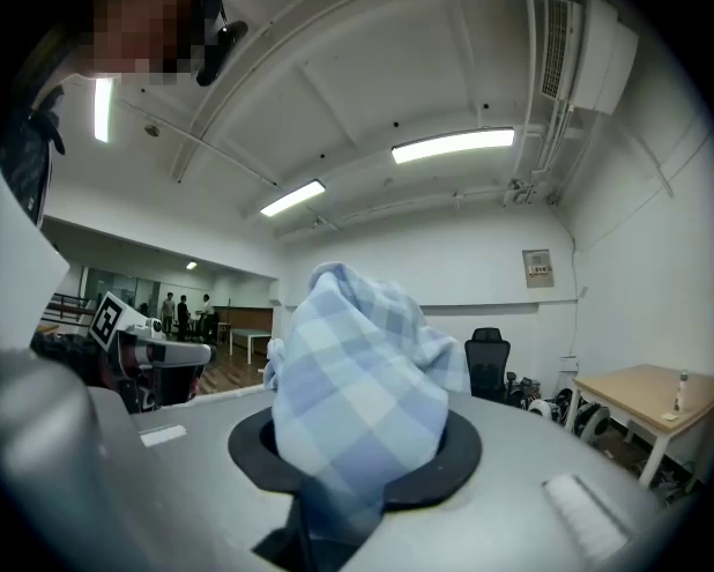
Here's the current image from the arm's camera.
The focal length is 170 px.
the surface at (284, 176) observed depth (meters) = 2.42
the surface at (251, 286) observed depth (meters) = 4.79
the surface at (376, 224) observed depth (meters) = 3.11
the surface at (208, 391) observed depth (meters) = 1.84
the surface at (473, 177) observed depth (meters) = 1.98
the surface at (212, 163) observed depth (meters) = 1.91
